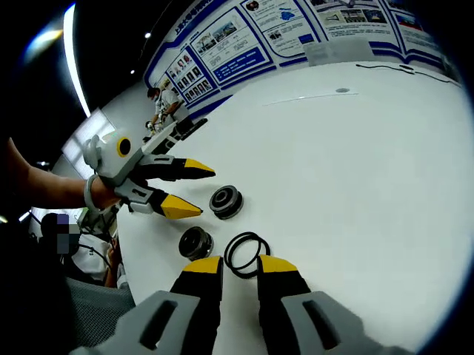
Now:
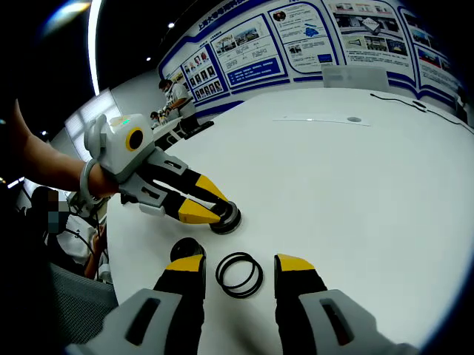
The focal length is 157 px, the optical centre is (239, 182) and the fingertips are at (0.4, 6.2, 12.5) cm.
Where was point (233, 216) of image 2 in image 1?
[234, 198]
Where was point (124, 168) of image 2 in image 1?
[119, 172]
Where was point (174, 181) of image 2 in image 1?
[165, 173]
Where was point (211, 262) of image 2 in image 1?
[219, 247]
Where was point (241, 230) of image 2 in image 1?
[245, 211]
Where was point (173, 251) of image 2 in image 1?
[181, 243]
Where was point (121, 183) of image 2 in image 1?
[117, 186]
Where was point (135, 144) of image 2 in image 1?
[125, 151]
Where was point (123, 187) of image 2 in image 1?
[118, 190]
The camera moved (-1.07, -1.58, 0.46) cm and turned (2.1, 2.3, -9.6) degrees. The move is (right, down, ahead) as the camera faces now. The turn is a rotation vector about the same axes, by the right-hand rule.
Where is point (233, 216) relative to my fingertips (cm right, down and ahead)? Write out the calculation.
In image 1: (234, 198)
Lens distortion: small
Without the rotation = (234, 198) rotated by (-2.1, -2.3, 9.6) degrees = (225, 202)
Parallax in y = 202 − 216 = -14 px
Pixels from centre = 202 − 182 = 20 px
Depth = (focal length × move down − pixels from centre × move ahead) / parallax = (157 × (-1.58) − 20 × 0.46) / (-14) = (-248.06 − 9.2) / (-14) = -257.26 / (-14) = 18.4 cm
Right of the camera = (x − centre x) × depth / focal length = (233 − 239) × 18.4 / 157 = -0.7 cm
Down from the camera = (y − centre y) × depth / focal length = (216 − 182) × 18.4 / 157 = 4.0 cm
From the fingertips = (right, down, depth) − fingertips = (-0.7, 4.0, 18.4) − (0.4, 6.2, 12.5) = (-1.1, -2.2, 5.9) cm
Between the fingers? no
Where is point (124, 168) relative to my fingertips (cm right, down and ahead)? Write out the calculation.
In image 1: (119, 172)
Lens distortion: too large to triangulate
Depth ≈ 14.1 cm
Right of the camera ≈ -12.9 cm
Down from the camera ≈ -1.5 cm
From the fingertips = (right, down, depth) − fingertips = (-12.9, -1.5, 14.1) − (0.4, 6.2, 12.5) = (-13.3, -7.7, 1.6) cm
Between the fingers? no
